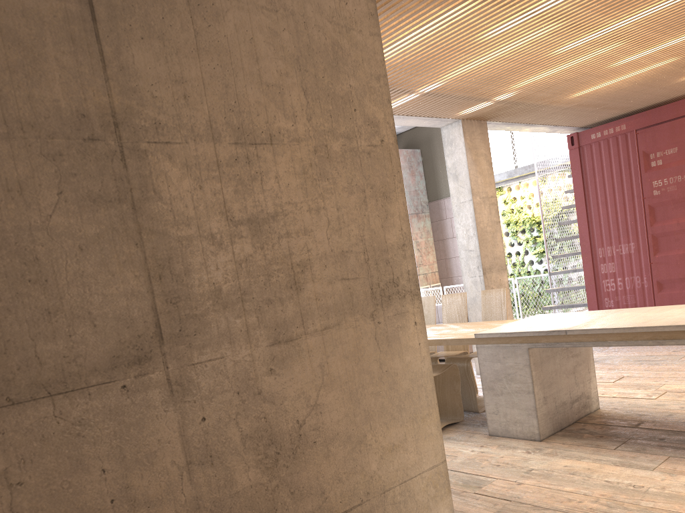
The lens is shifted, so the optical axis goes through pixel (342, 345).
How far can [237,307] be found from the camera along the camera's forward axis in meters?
2.72

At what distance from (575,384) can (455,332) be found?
118 centimetres

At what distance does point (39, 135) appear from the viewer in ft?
7.23

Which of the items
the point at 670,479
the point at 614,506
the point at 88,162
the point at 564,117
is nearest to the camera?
the point at 88,162

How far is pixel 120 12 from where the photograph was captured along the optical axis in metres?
2.41

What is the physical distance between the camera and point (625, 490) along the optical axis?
11.9 feet

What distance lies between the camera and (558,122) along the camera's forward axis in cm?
847

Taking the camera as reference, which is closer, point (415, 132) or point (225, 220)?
point (225, 220)

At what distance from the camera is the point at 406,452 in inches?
134

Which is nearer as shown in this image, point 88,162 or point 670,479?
point 88,162

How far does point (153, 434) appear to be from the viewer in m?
2.46

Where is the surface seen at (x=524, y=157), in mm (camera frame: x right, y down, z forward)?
(3826, -3941, 12357)

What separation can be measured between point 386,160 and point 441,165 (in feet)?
40.4

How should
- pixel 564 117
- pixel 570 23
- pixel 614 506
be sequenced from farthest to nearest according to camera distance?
1. pixel 564 117
2. pixel 570 23
3. pixel 614 506

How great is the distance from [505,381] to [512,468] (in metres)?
0.87

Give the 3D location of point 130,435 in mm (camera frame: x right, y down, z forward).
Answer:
(-865, 370, 2398)

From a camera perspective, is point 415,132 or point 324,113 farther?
point 415,132

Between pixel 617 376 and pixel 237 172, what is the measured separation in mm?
5261

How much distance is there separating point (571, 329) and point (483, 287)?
3.20 meters

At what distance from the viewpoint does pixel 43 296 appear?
2200 millimetres

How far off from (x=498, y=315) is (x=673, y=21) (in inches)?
118

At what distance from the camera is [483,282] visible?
295 inches

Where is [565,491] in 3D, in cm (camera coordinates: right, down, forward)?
(142, 94, 374)
